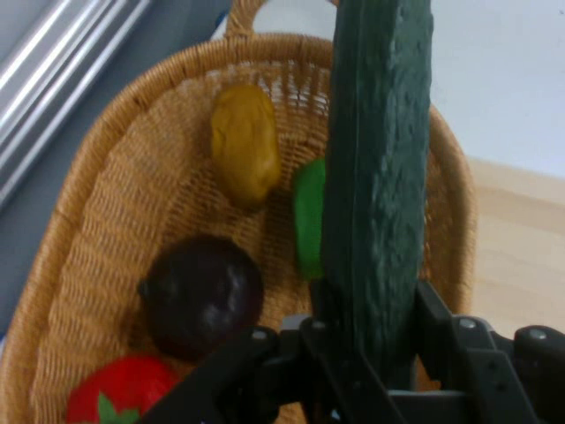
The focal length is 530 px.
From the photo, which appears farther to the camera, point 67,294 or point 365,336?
point 67,294

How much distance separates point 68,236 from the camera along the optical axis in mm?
351

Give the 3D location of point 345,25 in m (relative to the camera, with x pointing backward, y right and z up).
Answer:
(-0.159, 0.019, 0.055)

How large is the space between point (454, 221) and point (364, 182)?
21.5 cm

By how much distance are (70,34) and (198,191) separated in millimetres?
270

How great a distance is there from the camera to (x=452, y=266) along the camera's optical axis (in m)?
0.338

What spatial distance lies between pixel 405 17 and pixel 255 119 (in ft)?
0.736

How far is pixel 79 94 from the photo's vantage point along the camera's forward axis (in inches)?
22.81

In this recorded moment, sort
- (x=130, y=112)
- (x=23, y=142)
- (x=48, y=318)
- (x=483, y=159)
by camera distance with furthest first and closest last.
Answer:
1. (x=23, y=142)
2. (x=483, y=159)
3. (x=130, y=112)
4. (x=48, y=318)

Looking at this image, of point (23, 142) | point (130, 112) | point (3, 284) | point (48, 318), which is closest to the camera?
point (48, 318)

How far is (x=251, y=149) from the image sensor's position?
1.192ft

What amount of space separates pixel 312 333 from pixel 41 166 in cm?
56.4

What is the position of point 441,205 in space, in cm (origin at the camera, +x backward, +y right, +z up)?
(-36.2, 10.7, 0.4)

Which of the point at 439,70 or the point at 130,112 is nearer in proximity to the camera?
the point at 130,112

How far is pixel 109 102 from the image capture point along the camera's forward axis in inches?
26.81

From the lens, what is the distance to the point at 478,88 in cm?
43.2

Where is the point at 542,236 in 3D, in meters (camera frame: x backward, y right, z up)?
(-0.390, 0.188, -0.018)

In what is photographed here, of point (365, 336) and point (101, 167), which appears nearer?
point (365, 336)

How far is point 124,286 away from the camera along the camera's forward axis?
386mm

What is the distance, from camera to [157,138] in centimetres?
40.0

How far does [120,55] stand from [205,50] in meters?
0.342

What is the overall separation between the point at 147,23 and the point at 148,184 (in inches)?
15.13

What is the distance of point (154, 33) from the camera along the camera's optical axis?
2.363 ft
